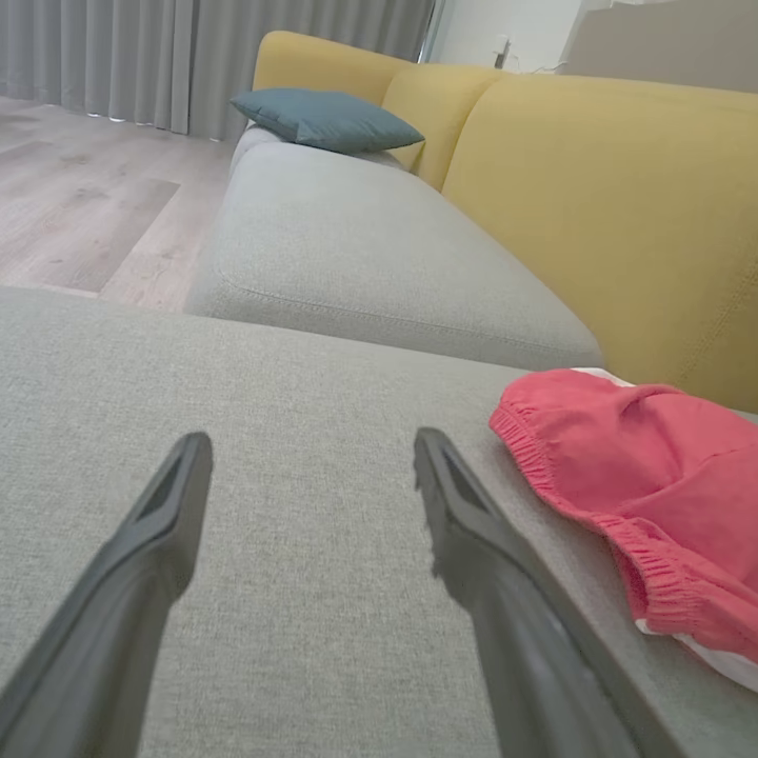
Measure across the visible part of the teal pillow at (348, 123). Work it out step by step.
Actual span: about 65.0 cm
Edges: (232, 100), (423, 138)
Apparent span = sqrt((423 - 232)^2 + (138 - 100)^2) = 195 px
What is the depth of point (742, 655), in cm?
20.7
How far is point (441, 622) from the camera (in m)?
0.218
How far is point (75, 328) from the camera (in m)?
0.371
